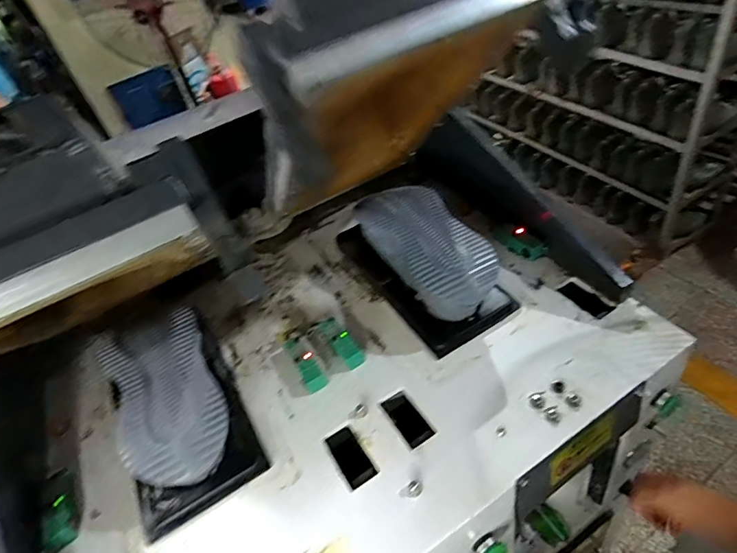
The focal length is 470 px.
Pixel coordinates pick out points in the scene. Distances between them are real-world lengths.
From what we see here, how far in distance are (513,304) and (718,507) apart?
12.70 inches

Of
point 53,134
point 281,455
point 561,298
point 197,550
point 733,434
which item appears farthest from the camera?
point 733,434

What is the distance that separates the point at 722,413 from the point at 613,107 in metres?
1.167

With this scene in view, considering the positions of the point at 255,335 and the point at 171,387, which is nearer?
the point at 171,387

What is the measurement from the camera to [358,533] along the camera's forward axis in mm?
495

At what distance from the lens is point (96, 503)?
0.588 m

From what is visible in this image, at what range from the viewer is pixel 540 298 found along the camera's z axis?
67.1 cm

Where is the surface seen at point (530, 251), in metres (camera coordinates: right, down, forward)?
(0.251, -0.039, 0.717)

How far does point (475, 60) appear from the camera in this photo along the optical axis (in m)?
0.553

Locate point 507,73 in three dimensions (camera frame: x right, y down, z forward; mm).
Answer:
(593, -859, 1982)

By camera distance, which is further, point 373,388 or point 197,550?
point 373,388

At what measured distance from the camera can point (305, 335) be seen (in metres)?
0.704

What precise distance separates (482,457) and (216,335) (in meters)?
0.433

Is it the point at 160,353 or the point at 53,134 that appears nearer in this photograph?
the point at 53,134

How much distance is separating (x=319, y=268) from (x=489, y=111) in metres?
1.832

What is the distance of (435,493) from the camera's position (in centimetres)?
50.6

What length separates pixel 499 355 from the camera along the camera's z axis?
619mm

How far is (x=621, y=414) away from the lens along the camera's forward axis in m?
0.553

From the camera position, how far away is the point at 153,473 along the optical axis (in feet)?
1.665

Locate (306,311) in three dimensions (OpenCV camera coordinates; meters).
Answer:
(-0.095, 0.055, 0.748)

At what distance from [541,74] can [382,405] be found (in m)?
1.670

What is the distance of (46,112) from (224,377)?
412 millimetres

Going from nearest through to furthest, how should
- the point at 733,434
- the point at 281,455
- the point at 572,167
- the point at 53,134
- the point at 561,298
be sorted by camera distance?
the point at 53,134 < the point at 281,455 < the point at 561,298 < the point at 733,434 < the point at 572,167
